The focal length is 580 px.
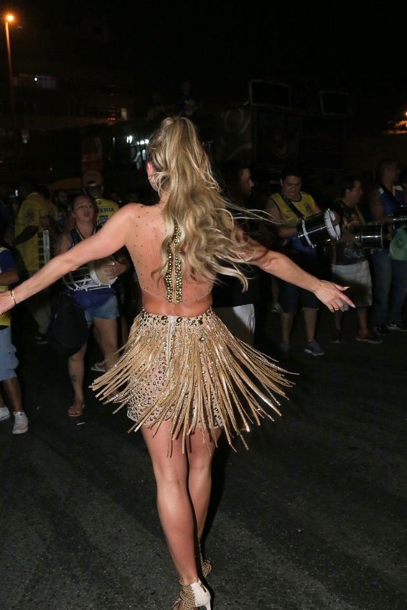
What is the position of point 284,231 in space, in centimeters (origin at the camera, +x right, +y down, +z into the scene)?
(72, -67, 519)

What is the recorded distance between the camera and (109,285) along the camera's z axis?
199 inches

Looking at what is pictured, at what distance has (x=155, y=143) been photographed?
7.80ft

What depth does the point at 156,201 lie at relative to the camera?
9.07 ft

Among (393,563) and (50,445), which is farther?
(50,445)

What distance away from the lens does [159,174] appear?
2.40 m

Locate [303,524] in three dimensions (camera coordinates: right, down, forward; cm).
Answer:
(57, 125, 343)

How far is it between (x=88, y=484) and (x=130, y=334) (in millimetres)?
1681

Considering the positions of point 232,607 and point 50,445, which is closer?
point 232,607

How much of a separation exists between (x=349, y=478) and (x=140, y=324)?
208 centimetres

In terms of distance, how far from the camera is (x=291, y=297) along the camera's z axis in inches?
259

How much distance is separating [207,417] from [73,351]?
244cm

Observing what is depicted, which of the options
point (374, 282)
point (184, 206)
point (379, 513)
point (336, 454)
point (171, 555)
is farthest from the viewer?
point (374, 282)

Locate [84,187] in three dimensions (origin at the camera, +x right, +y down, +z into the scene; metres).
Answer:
(-1.65, -1.63, 7.88)

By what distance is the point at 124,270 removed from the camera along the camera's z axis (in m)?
5.03

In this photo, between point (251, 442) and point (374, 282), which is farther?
point (374, 282)

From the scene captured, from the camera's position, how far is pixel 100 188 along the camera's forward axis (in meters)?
7.31

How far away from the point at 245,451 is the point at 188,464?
1685mm

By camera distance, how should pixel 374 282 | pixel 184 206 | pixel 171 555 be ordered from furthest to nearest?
1. pixel 374 282
2. pixel 171 555
3. pixel 184 206

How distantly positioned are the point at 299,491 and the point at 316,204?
3.57 meters

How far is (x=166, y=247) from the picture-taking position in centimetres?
241

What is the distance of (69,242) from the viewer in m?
5.06

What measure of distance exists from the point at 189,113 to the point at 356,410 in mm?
13490
